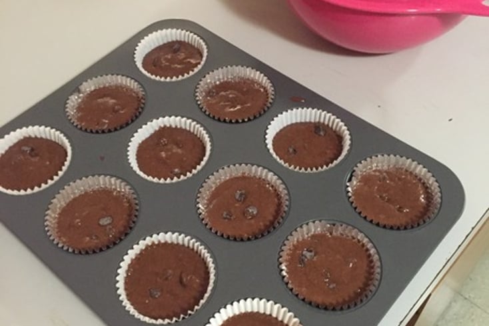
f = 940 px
Query: Find the distance between the white paper cupcake liner at (x=333, y=232) and the camera. [cm] Number only.
Result: 64.5
Query: Find the real distance, not the image one, between the white paper cupcake liner at (x=333, y=232) and point (x=62, y=178). [cm] Number only.
Result: 19.4
Query: Give me the depth of the unbaked chocolate cupcake at (x=330, y=265). [cm] Number only.
Result: 63.1
Query: How far is point (x=330, y=225) from me, looking through this camera (cm)? Number only.
Result: 64.3
Query: What is the distance between point (x=220, y=78) and the unbaked chocolate cupcake at (x=330, y=265), measured point to point (cm)? Number only.
Result: 18.6
Query: What is the depth value of point (x=335, y=7) (cm)? Number only.
Result: 68.2
